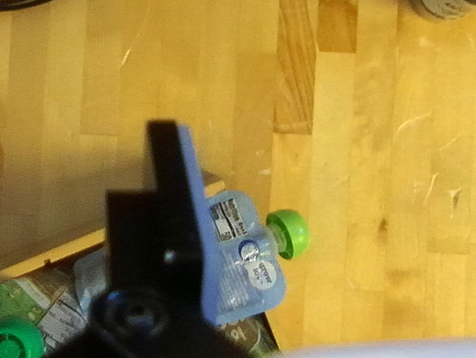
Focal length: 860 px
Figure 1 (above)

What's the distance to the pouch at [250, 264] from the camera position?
54.0 centimetres.
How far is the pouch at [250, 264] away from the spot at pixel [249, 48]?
17.8 centimetres.
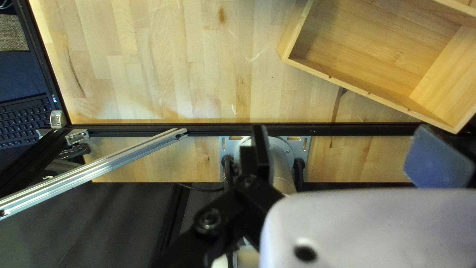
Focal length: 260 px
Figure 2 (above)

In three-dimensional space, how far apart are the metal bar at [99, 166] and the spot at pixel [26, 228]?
75.4 centimetres.
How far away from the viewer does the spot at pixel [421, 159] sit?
14.4 centimetres.
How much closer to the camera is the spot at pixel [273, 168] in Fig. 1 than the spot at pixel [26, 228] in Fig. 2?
25.0 centimetres.
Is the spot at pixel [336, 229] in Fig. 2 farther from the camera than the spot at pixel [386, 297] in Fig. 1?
No.
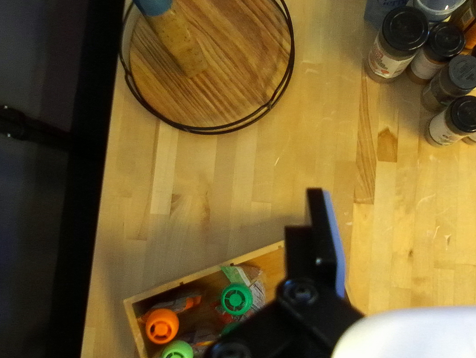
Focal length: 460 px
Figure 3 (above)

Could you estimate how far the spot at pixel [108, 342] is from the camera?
64.9 centimetres.
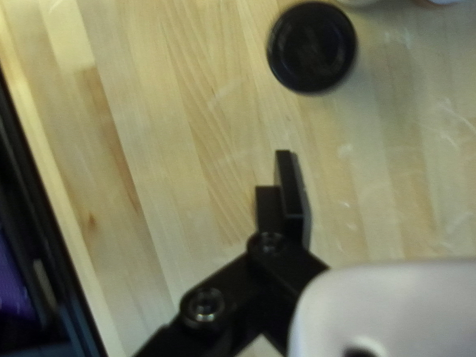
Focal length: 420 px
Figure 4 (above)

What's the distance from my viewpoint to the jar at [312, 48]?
20.4 centimetres.
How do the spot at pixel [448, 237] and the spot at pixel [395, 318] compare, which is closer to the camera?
The spot at pixel [395, 318].
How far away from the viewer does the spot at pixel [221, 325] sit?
10.3 centimetres.
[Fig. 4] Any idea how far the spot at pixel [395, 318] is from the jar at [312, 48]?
15.4 centimetres.
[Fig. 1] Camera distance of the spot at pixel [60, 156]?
63.2 centimetres.
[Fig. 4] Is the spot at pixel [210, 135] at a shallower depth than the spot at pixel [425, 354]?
No.
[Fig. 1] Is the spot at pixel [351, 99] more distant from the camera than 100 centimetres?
No.
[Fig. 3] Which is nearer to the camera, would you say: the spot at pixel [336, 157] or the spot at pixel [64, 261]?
The spot at pixel [336, 157].
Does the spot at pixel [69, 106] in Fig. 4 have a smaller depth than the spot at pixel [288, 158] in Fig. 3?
Yes.
